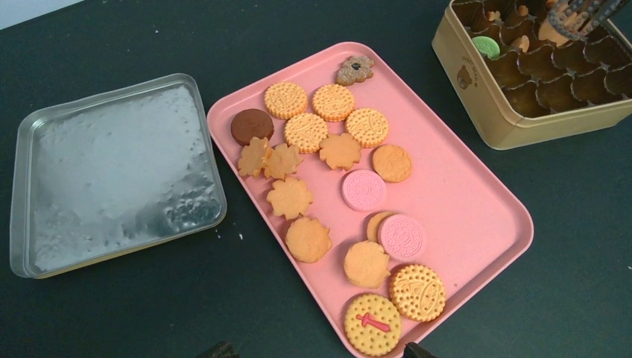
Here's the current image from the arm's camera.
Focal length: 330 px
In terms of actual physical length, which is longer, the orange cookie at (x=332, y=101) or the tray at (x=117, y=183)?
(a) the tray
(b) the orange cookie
(a)

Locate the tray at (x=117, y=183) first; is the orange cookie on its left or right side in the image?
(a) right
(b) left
(a)

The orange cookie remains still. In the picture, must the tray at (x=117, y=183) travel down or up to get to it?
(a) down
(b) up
(b)

